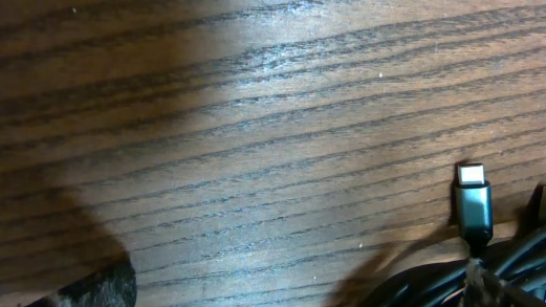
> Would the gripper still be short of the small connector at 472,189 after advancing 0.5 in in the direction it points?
yes
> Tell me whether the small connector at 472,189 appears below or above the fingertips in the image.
above
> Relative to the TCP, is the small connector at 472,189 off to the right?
yes
